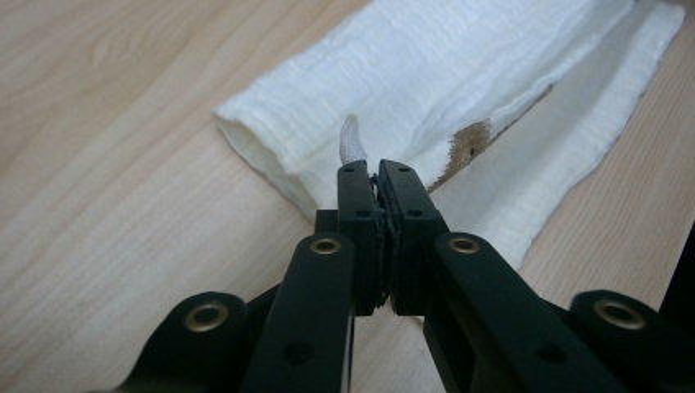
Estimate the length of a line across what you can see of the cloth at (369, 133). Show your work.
Physical size ≈ 20.8 cm
Edge pixels: (225, 133), (618, 133)
Size in pixels = 618 − 225 = 393 px
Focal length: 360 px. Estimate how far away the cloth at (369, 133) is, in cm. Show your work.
Distance = focal length × physical size / size in pixels = 360 × 20.8 / 393 = 19.1 cm
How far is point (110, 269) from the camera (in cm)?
13.6
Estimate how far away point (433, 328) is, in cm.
8.0
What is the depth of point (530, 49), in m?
0.213
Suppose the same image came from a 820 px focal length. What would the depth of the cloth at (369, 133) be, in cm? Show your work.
Distance = focal length × physical size / size in pixels = 820 × 20.8 / 393 = 43.4 cm
